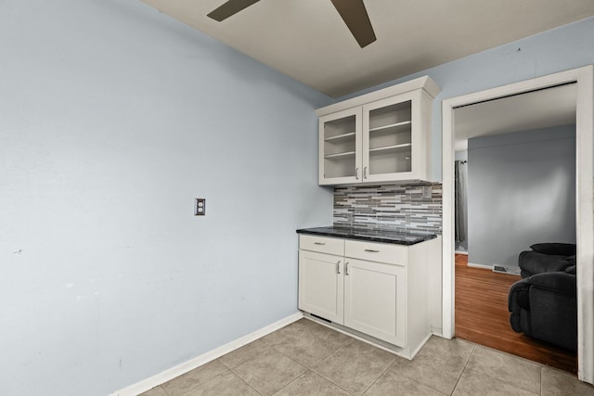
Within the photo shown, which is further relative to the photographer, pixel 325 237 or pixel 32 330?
pixel 325 237

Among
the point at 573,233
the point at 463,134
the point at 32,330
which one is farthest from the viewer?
the point at 463,134

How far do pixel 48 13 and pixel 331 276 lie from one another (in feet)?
8.32

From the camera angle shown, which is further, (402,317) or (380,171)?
(380,171)

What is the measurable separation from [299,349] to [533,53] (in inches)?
113

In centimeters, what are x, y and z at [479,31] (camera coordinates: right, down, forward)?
(132, -120, 193)

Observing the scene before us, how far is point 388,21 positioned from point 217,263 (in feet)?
6.99

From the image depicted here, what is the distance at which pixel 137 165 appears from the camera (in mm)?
1659

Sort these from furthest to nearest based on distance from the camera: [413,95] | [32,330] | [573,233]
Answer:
[573,233]
[413,95]
[32,330]

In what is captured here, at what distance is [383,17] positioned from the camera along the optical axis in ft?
5.87

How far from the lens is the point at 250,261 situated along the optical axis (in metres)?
2.27

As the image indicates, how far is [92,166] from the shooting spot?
1.50 metres

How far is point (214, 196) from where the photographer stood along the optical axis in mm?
2041

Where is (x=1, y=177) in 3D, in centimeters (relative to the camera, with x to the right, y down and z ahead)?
(-139, -10, 125)

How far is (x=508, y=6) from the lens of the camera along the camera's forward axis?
168cm

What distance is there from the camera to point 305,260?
8.66 feet

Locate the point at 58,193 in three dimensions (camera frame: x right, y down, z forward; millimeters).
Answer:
(-1249, -24, 1391)

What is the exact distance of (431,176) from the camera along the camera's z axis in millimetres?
2363

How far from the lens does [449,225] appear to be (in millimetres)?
2344

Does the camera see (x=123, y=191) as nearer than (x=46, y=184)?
No

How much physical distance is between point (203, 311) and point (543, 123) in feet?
17.2

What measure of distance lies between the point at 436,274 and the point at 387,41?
198 centimetres

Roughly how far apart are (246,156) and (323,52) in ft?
3.55
